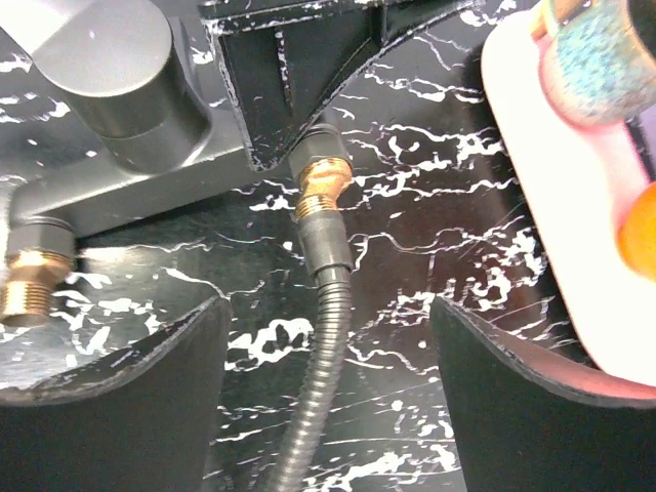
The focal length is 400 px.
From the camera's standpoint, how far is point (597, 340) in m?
0.352

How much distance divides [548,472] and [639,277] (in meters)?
0.402

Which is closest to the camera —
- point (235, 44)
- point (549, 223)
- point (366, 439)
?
point (235, 44)

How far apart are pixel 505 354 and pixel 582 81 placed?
0.362 meters

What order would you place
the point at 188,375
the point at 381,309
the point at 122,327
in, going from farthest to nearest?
the point at 381,309 > the point at 122,327 > the point at 188,375

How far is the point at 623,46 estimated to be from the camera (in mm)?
321

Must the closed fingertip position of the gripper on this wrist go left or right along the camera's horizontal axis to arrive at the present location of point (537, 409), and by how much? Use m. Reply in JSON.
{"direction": "right", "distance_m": 0.037}

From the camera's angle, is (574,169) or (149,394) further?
(574,169)

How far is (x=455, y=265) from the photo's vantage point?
334mm

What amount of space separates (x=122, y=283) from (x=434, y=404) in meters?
0.227

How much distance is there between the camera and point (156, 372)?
8.7cm

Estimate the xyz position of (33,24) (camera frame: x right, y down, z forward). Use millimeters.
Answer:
(-109, -82, 145)

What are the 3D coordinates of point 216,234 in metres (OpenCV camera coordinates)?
(-0.075, -0.010, 0.260)

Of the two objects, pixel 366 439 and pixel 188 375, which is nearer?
pixel 188 375

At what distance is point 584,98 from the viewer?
1.172ft

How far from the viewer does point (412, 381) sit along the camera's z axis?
0.292 metres

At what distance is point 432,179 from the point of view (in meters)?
0.345

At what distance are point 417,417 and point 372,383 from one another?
0.143 feet

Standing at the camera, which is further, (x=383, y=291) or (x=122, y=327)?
(x=383, y=291)

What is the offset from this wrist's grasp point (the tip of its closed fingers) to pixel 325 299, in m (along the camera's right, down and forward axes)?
(-0.001, 0.001, 0.014)

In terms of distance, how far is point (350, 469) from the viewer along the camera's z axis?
25.9cm

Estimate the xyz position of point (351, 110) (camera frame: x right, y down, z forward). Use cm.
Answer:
(1.6, -11.5, 32.8)

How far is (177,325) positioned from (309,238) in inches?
2.79

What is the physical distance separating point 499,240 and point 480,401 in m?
0.293

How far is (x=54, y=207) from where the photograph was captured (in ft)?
0.633

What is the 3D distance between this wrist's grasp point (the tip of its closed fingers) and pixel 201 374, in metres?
0.052

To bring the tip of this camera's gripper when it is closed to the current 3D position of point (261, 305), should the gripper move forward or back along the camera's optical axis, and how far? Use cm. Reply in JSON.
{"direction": "forward", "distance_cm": 11.1}
